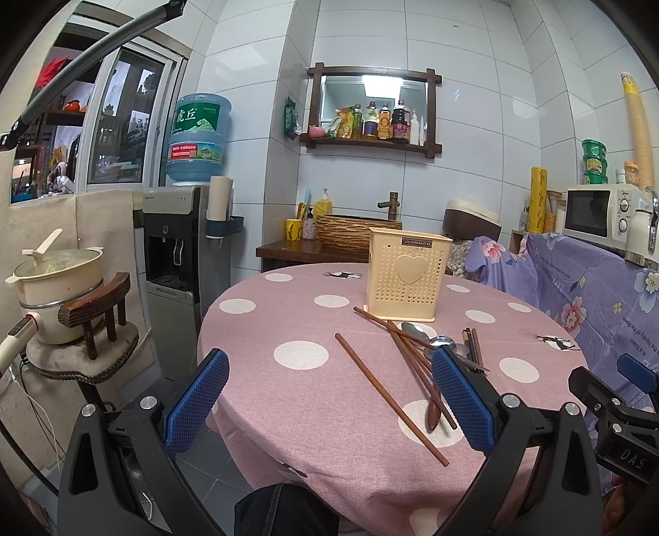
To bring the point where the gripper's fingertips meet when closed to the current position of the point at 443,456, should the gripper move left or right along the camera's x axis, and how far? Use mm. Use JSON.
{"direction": "right", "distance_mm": 98}

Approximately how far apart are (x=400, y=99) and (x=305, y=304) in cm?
123.3

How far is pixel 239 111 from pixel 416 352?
1198 millimetres

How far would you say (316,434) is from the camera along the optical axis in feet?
0.634

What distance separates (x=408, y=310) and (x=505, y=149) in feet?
4.447

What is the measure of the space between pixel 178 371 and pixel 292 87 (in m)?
1.552

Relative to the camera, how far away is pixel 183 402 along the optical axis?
0.065 m

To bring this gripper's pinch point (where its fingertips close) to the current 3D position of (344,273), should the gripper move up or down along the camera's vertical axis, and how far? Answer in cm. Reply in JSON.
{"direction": "up", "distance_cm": 4.3}

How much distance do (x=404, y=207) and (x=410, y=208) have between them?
0.033m

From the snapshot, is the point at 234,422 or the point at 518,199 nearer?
the point at 234,422

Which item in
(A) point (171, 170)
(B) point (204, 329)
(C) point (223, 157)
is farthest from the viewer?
(C) point (223, 157)

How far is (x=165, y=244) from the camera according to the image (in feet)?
2.955

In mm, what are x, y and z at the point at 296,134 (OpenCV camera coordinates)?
(-162, -686, 1074)

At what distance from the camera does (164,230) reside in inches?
33.24

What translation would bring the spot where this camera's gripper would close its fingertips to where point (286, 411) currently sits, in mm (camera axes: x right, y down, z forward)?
(-42, 95, 88)

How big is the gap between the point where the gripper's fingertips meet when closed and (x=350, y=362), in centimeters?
19.7

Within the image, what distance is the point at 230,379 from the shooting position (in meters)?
0.252

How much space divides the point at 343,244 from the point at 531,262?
35.88 inches

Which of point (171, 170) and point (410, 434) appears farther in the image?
point (171, 170)

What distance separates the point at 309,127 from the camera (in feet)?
3.982

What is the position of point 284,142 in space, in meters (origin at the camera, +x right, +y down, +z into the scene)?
(-0.225, -0.657, 1.097)

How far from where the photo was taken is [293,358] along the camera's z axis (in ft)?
1.019

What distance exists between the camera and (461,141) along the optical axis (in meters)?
1.130

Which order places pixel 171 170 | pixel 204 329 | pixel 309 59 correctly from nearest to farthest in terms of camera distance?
1. pixel 204 329
2. pixel 171 170
3. pixel 309 59

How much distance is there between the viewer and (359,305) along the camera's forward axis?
1.646 ft

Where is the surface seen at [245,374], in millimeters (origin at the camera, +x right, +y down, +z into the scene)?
(-98, 113, 266)
